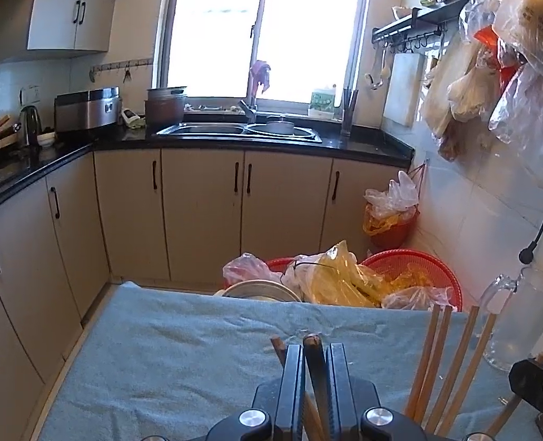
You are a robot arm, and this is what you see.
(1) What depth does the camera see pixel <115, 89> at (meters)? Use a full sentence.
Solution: The estimated depth of pixel <115, 89> from the camera is 1.37 m.
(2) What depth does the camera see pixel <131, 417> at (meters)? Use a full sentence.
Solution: The estimated depth of pixel <131, 417> from the camera is 0.28 m.
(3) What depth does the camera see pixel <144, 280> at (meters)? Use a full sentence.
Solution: The estimated depth of pixel <144, 280> from the camera is 1.61 m.
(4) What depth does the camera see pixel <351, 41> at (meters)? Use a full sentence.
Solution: The estimated depth of pixel <351, 41> from the camera is 1.65 m.
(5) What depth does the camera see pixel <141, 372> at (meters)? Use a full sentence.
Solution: The estimated depth of pixel <141, 372> from the camera is 0.34 m.
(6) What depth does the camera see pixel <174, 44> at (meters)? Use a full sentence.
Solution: The estimated depth of pixel <174, 44> from the camera is 1.73 m.
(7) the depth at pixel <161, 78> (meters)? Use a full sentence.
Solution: In this image, the depth of pixel <161, 78> is roughly 1.78 m.
